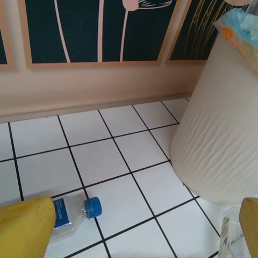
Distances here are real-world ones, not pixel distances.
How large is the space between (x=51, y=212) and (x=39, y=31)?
15.76 inches

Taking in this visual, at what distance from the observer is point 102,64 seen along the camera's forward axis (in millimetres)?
511

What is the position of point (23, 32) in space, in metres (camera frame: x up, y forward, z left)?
(0.174, 0.395, 0.190)

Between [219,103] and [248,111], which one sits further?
[219,103]

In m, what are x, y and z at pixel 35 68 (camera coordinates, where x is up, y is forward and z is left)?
(0.125, 0.452, 0.192)

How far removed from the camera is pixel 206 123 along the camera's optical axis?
13.64 inches

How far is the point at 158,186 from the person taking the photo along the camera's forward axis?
1.416 feet

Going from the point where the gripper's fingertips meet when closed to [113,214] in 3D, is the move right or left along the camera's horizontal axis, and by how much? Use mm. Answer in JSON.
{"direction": "left", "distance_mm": 35}

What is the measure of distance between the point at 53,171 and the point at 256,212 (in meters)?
0.387

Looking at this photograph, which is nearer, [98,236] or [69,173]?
[98,236]

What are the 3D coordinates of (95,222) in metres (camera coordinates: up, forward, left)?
(-0.157, 0.360, 0.055)

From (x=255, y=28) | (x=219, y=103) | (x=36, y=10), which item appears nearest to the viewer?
(x=219, y=103)

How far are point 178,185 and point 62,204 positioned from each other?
0.239m

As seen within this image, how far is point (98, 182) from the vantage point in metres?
0.413

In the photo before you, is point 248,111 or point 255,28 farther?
point 255,28

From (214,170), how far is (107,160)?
213 mm

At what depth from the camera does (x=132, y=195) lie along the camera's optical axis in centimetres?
40.7

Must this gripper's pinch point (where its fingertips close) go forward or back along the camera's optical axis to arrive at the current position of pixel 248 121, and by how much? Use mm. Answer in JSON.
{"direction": "forward", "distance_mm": 190}

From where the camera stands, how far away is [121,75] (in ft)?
1.851

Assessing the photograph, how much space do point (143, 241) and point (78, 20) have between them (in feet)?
1.384

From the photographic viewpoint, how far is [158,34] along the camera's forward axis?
20.39 inches

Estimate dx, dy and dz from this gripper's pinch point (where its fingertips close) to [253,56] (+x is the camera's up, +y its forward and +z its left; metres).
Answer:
(0.121, 0.149, -0.140)

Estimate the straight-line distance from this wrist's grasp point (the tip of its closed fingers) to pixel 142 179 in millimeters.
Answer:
351

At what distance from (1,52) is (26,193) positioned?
0.258m

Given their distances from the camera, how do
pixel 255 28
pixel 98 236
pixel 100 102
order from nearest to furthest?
pixel 98 236
pixel 255 28
pixel 100 102

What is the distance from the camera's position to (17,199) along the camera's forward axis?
361 millimetres

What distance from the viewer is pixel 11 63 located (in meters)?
0.425
